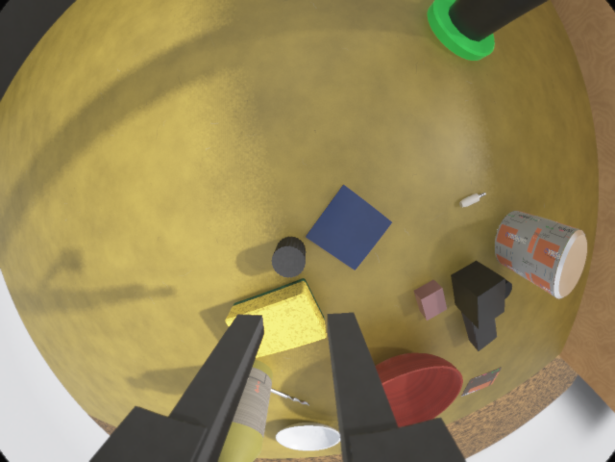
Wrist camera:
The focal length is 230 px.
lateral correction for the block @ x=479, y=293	right
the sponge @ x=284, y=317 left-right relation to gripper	left
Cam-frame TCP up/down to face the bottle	down
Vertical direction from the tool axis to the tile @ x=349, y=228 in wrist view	up
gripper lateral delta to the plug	right 181 mm
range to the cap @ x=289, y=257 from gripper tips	92 mm
